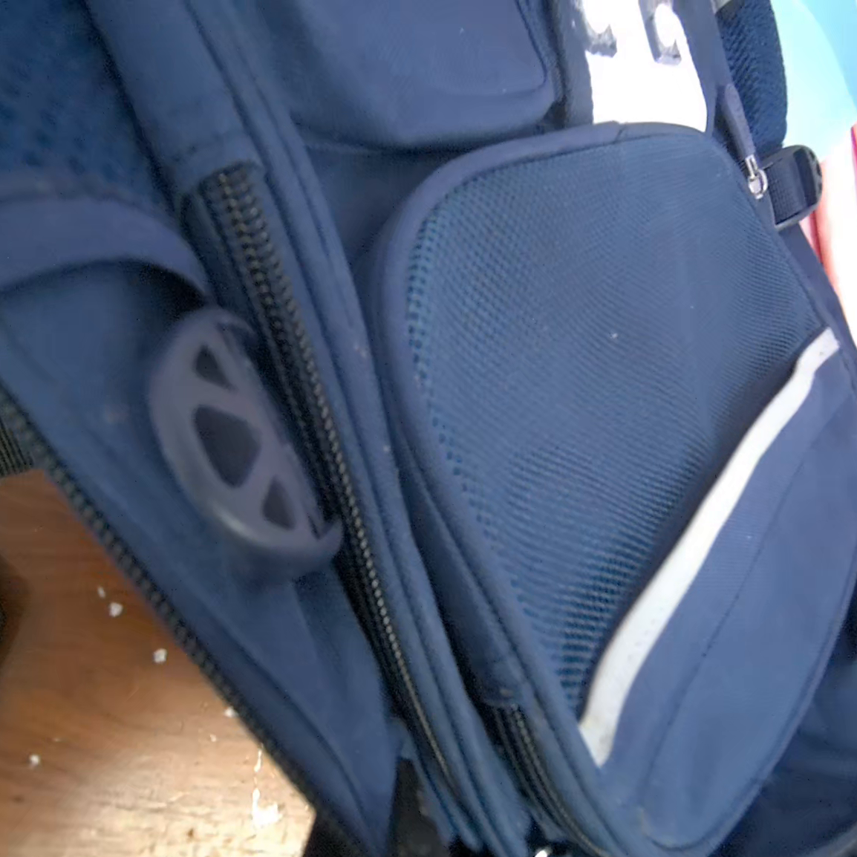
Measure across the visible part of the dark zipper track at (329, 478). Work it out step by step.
Physical size ~ 8.7 cm
Endpoints: (223, 170), (417, 731)
Size in pixels = sqrt((417 - 223)**2 + (731 - 170)**2) = 594 px
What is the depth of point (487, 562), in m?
0.09
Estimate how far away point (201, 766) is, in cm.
14.8
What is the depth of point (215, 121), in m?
0.06
